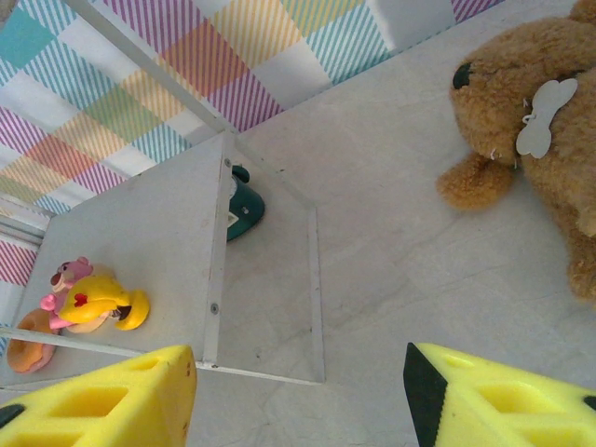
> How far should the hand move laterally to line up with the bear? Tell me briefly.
From here, 6.8 in to the right.
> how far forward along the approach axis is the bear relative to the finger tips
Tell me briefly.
About 7.6 in.
